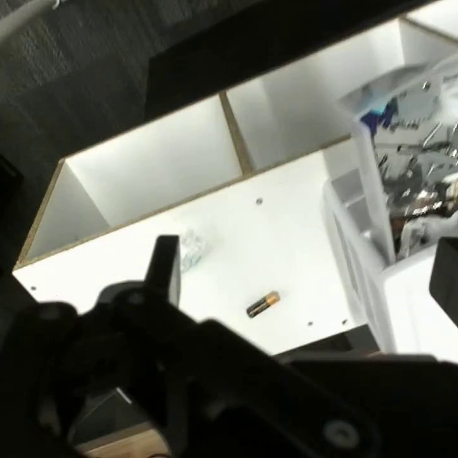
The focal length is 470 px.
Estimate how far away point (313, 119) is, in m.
0.773
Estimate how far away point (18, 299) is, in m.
1.521
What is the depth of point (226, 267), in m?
0.567
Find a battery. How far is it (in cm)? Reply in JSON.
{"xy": [263, 303], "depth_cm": 58.9}
